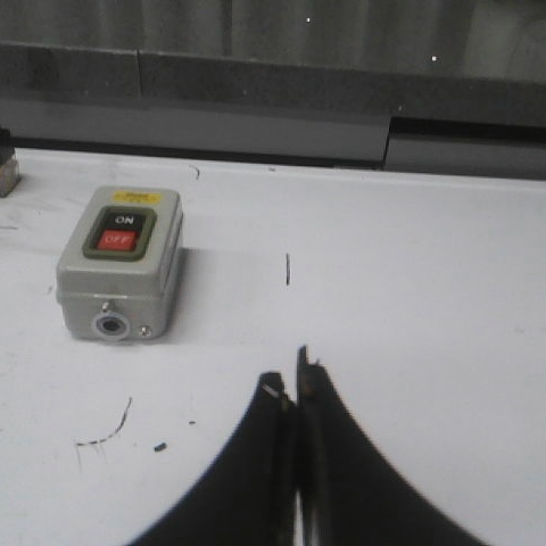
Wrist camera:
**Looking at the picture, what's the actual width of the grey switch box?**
2.7 inches.

